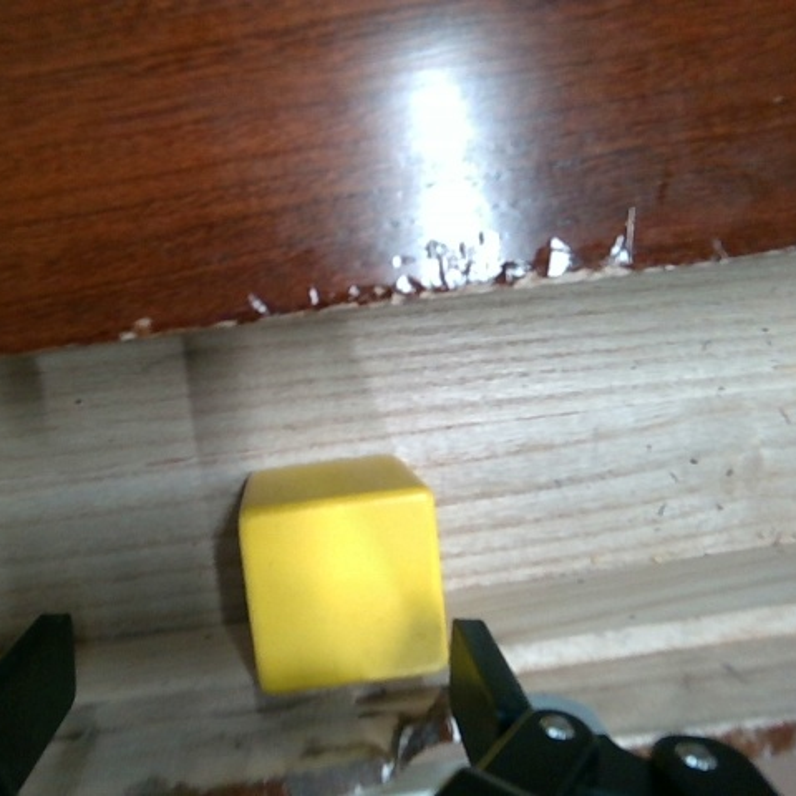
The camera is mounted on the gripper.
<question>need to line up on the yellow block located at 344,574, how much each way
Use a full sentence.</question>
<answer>The in-plane displacement between the gripper axis and the yellow block located at 344,574 amounts to 0.7 inches right and 0.7 inches up.</answer>
